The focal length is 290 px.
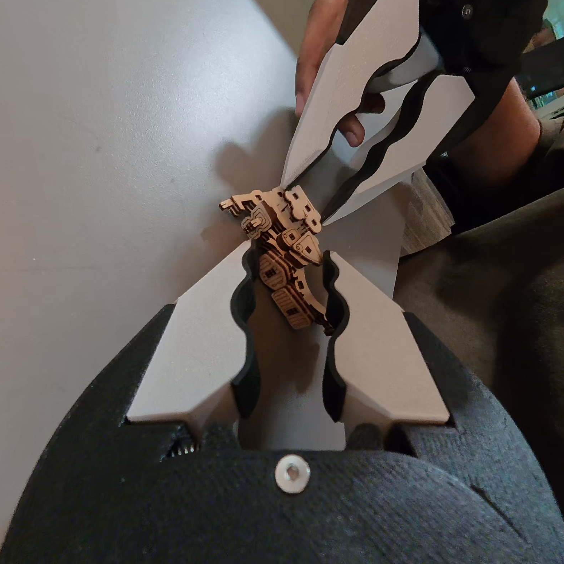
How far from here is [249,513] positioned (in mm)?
46

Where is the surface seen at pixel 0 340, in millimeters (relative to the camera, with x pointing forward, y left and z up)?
(92, 84, -17)

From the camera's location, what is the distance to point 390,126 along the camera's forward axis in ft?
0.552

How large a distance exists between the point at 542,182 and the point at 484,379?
20.6 cm

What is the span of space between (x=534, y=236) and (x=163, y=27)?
0.295m

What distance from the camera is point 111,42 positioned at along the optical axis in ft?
0.455

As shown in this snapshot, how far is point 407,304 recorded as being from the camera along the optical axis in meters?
0.254

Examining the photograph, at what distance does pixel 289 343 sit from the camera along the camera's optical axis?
160 mm

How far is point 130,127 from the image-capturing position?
0.441 ft

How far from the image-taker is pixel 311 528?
1.75 inches

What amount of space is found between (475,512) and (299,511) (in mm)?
28

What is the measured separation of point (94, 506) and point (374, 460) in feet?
0.160

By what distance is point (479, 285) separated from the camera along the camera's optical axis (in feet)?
0.783

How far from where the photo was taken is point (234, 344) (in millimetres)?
82

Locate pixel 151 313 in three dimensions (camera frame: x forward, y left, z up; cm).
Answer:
(12.0, 5.2, -1.2)

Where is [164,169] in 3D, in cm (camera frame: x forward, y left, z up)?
(13.9, 5.5, 5.4)

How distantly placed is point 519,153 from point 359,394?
332 mm

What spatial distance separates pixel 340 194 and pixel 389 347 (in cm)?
9.7
